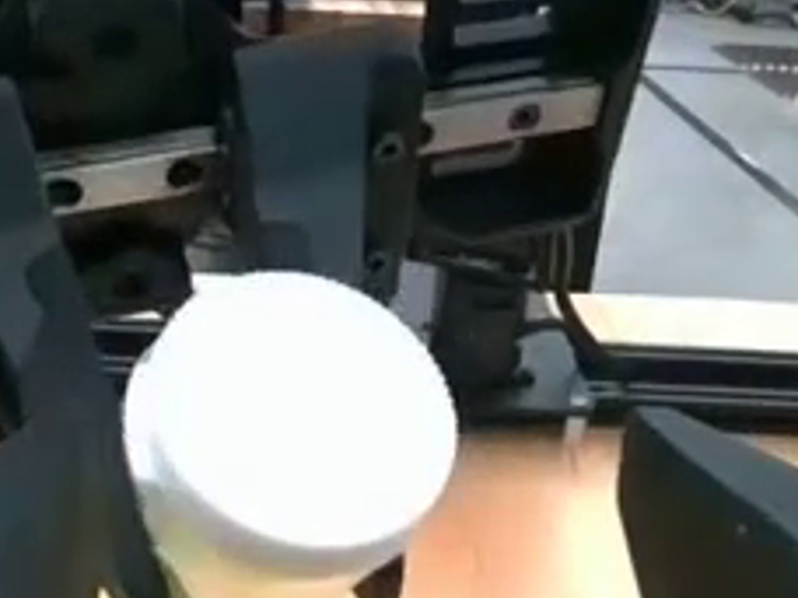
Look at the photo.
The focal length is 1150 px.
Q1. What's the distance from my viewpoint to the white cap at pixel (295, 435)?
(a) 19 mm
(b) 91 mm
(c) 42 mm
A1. b

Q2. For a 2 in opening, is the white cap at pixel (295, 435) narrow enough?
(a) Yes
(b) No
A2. a

